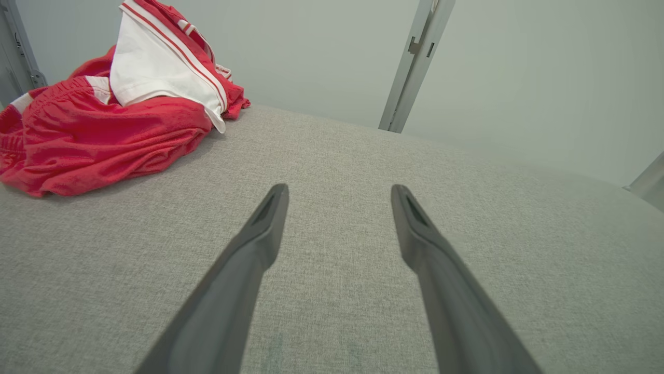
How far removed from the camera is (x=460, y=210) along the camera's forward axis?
29.1 cm

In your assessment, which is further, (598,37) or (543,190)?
(598,37)

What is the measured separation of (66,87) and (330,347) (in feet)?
0.983

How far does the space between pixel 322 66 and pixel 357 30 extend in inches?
4.77

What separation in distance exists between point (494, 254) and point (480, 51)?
0.602 meters

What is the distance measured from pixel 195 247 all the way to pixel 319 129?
10.19 inches

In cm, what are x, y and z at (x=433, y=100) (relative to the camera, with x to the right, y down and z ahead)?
(28.8, -22.2, 71.5)

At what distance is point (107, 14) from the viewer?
1.900 feet

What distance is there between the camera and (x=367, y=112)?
735mm

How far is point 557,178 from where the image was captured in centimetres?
44.0

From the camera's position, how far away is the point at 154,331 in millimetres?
149

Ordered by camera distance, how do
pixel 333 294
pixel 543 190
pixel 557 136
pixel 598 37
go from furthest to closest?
1. pixel 557 136
2. pixel 598 37
3. pixel 543 190
4. pixel 333 294

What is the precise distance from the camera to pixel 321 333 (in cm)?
16.7

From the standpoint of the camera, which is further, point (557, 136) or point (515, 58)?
point (557, 136)

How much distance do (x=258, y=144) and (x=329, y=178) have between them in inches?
4.10

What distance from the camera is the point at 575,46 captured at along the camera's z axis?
0.623m

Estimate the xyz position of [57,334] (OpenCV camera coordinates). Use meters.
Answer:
(-0.160, 0.091, 0.135)

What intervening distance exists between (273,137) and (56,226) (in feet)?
0.743

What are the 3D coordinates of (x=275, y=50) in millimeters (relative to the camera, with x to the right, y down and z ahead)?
(-145, -326, 637)

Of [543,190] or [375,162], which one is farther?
[543,190]

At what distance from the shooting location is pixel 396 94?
0.708 meters

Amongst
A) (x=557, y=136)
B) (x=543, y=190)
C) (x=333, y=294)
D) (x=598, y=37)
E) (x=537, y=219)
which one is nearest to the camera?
(x=333, y=294)

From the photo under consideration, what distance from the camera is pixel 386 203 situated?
0.273 meters
